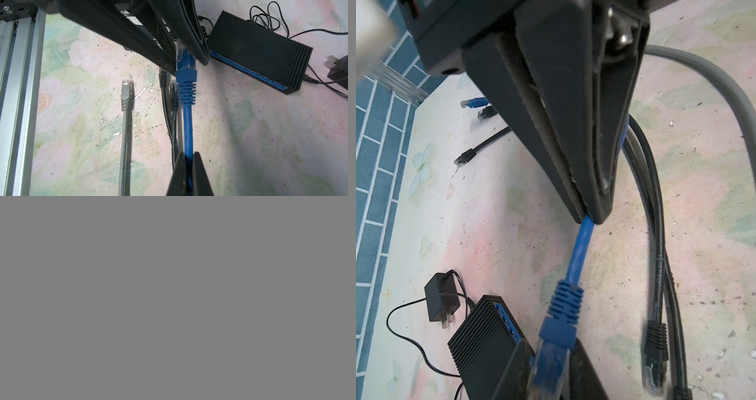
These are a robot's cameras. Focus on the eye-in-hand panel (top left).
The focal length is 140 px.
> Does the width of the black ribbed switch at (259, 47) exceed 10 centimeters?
no
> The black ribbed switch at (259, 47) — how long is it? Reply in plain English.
The estimated length of the black ribbed switch at (259, 47) is 13.9 centimeters.
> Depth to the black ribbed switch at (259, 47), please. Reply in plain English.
The black ribbed switch at (259, 47) appears at a camera distance of 20.4 centimeters.
